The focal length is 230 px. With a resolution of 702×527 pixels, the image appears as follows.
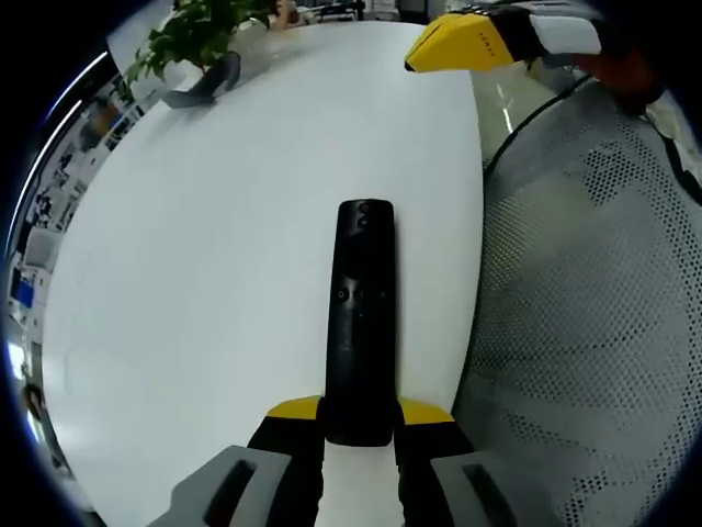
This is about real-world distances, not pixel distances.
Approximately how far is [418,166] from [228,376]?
222 mm

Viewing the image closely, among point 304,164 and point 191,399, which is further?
point 304,164

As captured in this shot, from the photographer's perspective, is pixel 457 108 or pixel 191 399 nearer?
pixel 191 399

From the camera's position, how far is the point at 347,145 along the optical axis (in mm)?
192

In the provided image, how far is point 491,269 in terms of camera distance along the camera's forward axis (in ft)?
0.500

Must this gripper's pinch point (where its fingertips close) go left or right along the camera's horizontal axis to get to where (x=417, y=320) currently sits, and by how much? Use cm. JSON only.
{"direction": "right", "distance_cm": 3.6}

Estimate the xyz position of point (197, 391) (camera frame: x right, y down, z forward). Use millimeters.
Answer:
(-124, 82, 127)

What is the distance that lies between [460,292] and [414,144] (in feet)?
0.480

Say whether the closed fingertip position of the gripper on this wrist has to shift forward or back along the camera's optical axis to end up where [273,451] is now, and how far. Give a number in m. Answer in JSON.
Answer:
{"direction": "back", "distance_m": 0.064}

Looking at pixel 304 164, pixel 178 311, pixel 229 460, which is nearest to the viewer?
pixel 229 460

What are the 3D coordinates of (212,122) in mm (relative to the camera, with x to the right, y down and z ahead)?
(-233, -245, 237)

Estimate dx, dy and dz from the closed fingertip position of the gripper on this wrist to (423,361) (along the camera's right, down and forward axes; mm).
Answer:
(39, -2, 7)

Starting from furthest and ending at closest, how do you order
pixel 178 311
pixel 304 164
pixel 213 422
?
pixel 304 164 > pixel 178 311 > pixel 213 422

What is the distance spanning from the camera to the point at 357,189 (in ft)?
0.568

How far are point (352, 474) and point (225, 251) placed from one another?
7.31 inches

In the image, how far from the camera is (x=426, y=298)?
0.144m

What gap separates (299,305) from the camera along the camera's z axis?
14.6 cm

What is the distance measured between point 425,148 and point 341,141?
8.0cm

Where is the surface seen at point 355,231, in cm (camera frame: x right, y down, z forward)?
(-0.4, -2.7, 12.2)

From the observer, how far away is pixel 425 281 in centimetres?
14.7

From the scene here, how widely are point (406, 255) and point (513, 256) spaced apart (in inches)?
3.16

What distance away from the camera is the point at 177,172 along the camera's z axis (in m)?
0.203

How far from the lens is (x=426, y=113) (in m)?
0.210

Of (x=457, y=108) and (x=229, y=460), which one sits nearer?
(x=229, y=460)

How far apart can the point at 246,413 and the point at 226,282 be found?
9.5 cm

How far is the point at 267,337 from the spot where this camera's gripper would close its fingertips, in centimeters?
6.4

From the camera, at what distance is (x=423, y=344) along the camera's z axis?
135 millimetres
